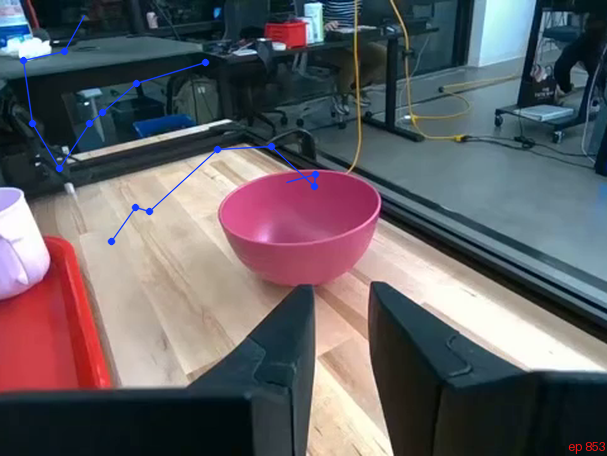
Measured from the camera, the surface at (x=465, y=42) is five hundred twenty centimetres away.
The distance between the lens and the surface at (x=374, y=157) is three hundred fifteen centimetres.
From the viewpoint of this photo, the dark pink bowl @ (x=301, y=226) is forty-four centimetres away.
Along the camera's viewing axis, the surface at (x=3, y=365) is thirty-three centimetres out.
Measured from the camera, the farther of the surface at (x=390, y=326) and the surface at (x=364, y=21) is the surface at (x=364, y=21).
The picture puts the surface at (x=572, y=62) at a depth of three hundred twenty-nine centimetres.
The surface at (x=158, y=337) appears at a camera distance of thirty-five centimetres.
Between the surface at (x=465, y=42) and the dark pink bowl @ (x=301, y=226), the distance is five hundred sixty-nine centimetres.
